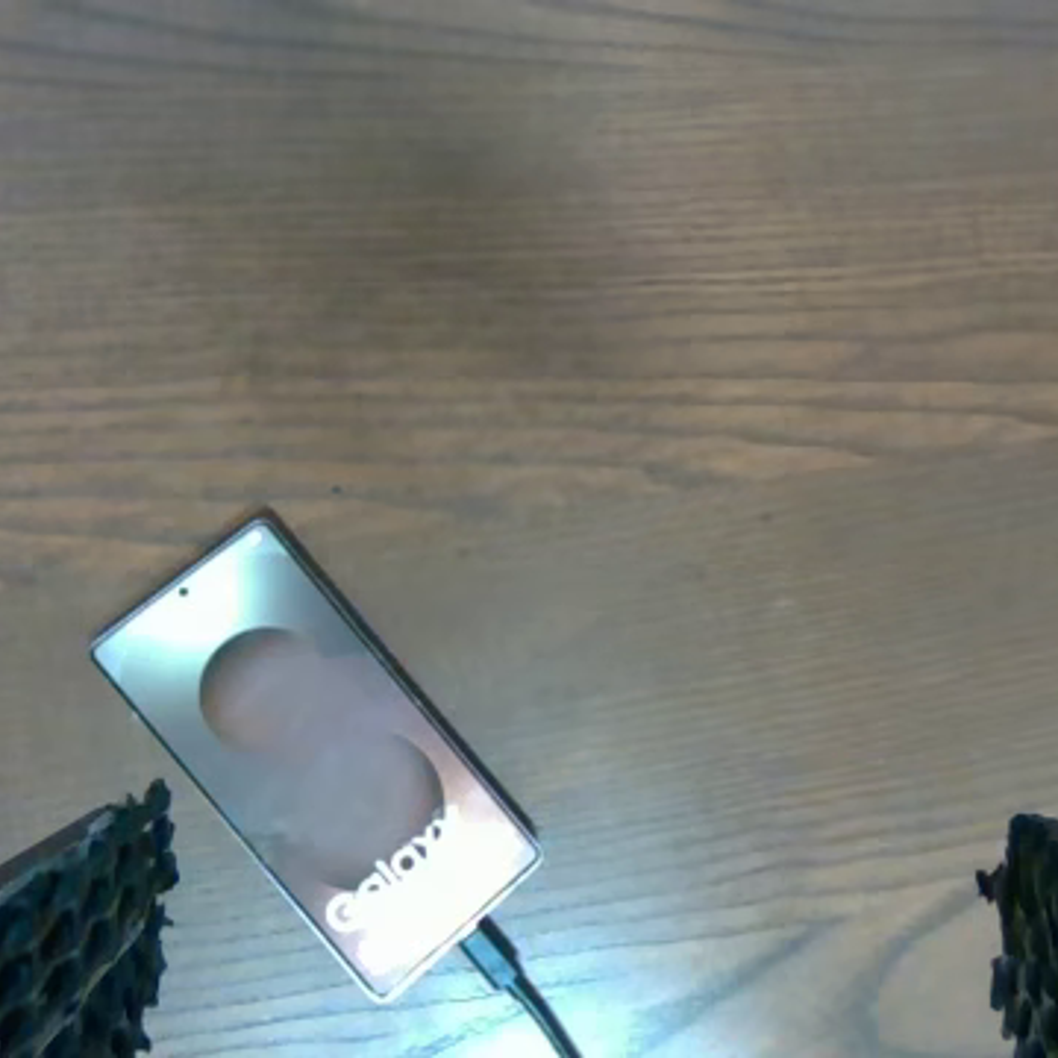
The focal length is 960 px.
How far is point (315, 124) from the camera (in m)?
0.388
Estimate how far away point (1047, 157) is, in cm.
46.4
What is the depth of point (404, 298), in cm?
38.4
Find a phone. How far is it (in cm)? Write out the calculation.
Pixel: (286, 709)
Edge pixels: (177, 576), (466, 932)
Apparent size = √((466 − 177)² + (932 − 576)²) = 459 px
Actual size ≈ 16.5 cm
Depth = focal length × actual size ÷ apparent size = 960 × 16.5 ÷ 459 = 34.5 cm
